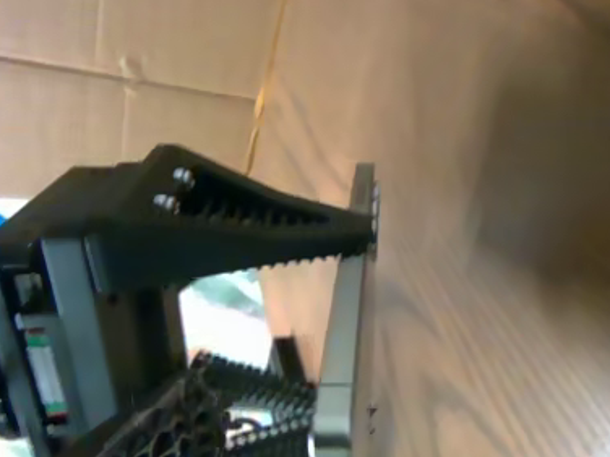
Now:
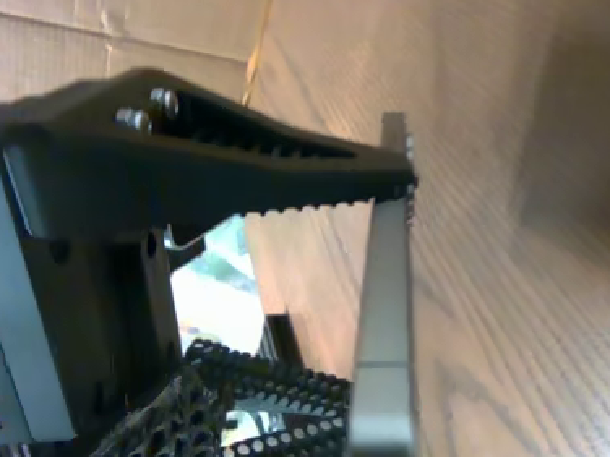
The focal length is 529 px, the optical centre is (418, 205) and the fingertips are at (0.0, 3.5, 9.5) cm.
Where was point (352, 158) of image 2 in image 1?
[326, 221]
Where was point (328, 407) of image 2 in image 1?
[307, 407]
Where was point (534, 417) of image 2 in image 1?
[503, 421]
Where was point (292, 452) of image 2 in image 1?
[279, 443]
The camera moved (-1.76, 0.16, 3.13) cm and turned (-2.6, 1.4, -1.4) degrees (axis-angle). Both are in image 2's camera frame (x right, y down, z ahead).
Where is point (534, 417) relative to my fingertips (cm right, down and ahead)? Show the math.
Match in image 1: (503, 421)
Lens distortion: small
Corrected for the turn = (503, 421) rotated by (2.6, -1.4, 1.4) degrees = (484, 395)
Shift in x = 484 - 534 = -50 px
Pixels from centre = 484 - 418 = 66 px
Depth = (focal length · move right - pixels from centre · move ahead) / shift = (529 · (-1.76) - 66 · 3.13) / (-50) = (-931.04 - 206.58) / (-50) = -1137.62 / (-50) = 22.8 cm
Right of the camera = (x - centre x) · depth / focal length = (534 - 418) · 22.8 / 529 = 5.0 cm
Down from the camera = (y - centre y) · depth / focal length = (417 - 205) · 22.8 / 529 = 9.1 cm
From the fingertips = (right, down, depth) - fingertips = (5.0, 9.1, 22.8) - (0.0, 3.5, 9.5) = (5.0, 5.6, 13.3) cm
Would closing now pinch that exact spot? no
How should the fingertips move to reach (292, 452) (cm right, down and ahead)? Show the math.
Match in image 1: (279, 443)
Lens distortion: small
Corrected for the turn = (279, 443) rotated by (2.6, -1.4, 1.4) degrees = (262, 413)
Shift in y = 413 - 452 = -39 px
Pixels from centre = 413 - 205 = 208 px
Depth = (focal length · move down - pixels from centre · move ahead) / shift = (529 · 0.16 - 208 · 3.13) / (-39) = (84.64 - 651.04) / (-39) = -566.4 / (-39) = 14.5 cm
Right of the camera = (x - centre x) · depth / focal length = (292 - 418) · 14.5 / 529 = -3.5 cm
Down from the camera = (y - centre y) · depth / focal length = (452 - 205) · 14.5 / 529 = 6.8 cm
From the fingertips = (right, down, depth) - fingertips = (-3.5, 6.8, 14.5) - (0.0, 3.5, 9.5) = (-3.5, 3.3, 5.0) cm
Would closing now pinch that exact spot? no
